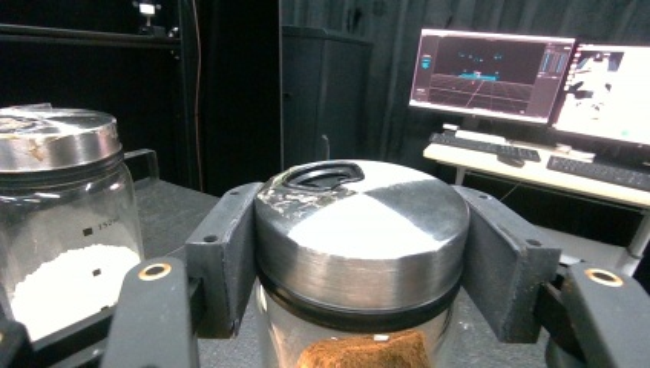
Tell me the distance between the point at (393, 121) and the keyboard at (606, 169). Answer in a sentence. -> In the real scene, the point at (393, 121) and the keyboard at (606, 169) are separated by 1.020 metres, point to point.
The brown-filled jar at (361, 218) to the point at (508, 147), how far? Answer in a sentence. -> The actual distance between the brown-filled jar at (361, 218) and the point at (508, 147) is close to 1.413 metres.
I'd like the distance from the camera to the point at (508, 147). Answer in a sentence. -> In camera coordinates, the point at (508, 147) has a depth of 1.294 metres.
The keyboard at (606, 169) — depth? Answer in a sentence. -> The keyboard at (606, 169) is at a depth of 1.126 metres.
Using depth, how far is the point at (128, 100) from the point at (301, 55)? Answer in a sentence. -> Between the point at (128, 100) and the point at (301, 55), the distance is 0.639 metres.
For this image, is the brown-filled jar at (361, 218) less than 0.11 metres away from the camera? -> yes
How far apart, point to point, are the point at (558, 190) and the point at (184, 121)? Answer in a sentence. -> distance from the point at (558, 190) to the point at (184, 121) is roughly 1.298 metres
